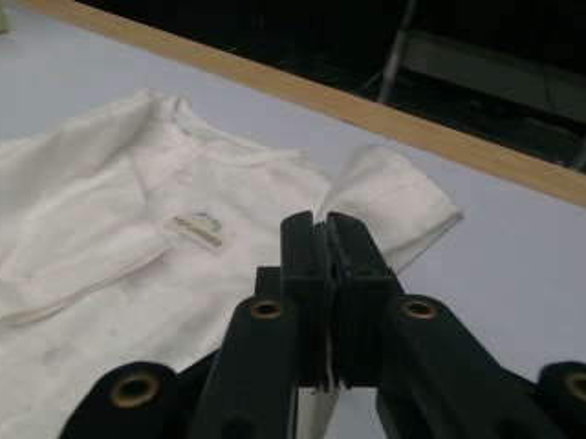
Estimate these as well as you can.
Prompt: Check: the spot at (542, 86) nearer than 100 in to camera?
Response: Yes.

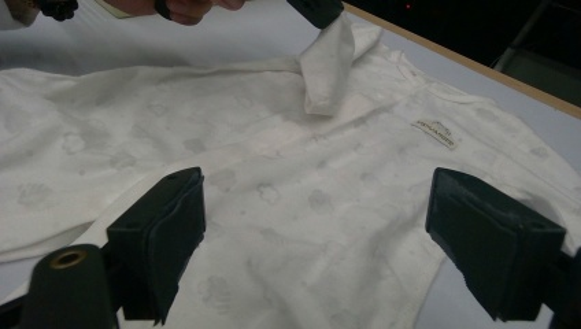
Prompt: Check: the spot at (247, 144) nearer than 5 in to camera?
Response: No.

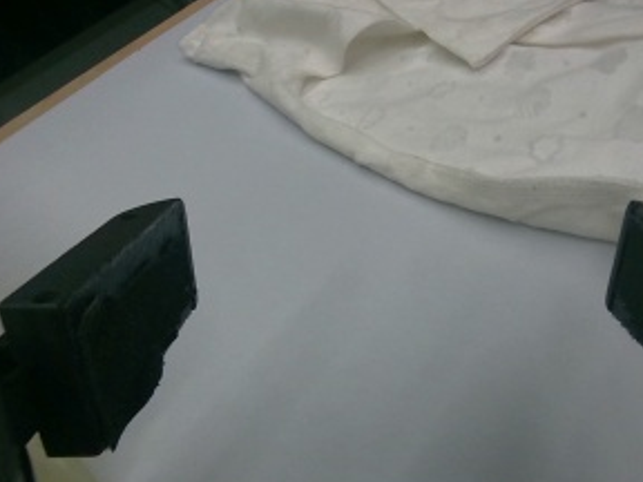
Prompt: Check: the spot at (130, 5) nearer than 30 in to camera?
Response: No.

